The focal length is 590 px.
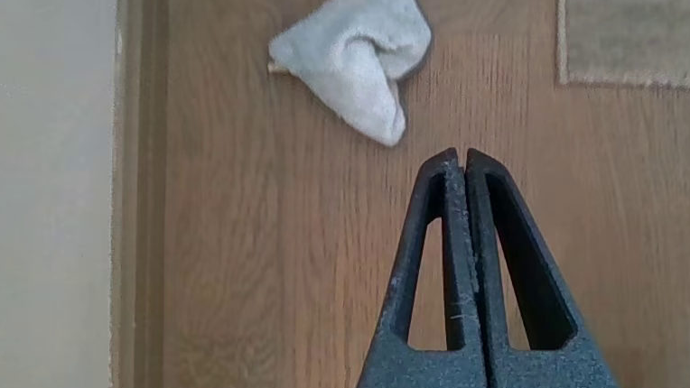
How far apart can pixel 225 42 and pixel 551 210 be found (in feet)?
1.228

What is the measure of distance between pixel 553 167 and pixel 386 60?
0.201 meters

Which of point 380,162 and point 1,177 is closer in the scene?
point 1,177

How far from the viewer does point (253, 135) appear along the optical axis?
0.619 m

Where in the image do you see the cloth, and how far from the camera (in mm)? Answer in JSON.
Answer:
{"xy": [357, 61], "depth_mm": 541}

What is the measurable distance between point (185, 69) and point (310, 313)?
0.280 meters

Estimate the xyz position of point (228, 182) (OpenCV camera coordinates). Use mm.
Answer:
(-118, -11, 622)

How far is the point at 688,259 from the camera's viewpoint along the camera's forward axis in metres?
0.573

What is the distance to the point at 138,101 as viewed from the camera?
57.4 centimetres

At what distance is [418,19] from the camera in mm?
591

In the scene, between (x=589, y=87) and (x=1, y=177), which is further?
(x=589, y=87)

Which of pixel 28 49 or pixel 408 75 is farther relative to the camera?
pixel 408 75

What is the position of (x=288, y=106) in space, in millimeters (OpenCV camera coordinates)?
(-57, -88, 616)

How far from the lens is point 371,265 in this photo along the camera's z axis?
0.610 meters

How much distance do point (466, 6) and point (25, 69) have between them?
39.3 centimetres

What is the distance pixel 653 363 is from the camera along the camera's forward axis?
0.577 metres

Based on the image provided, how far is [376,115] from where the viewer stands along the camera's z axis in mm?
564

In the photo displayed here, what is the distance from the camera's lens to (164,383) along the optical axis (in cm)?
63.0
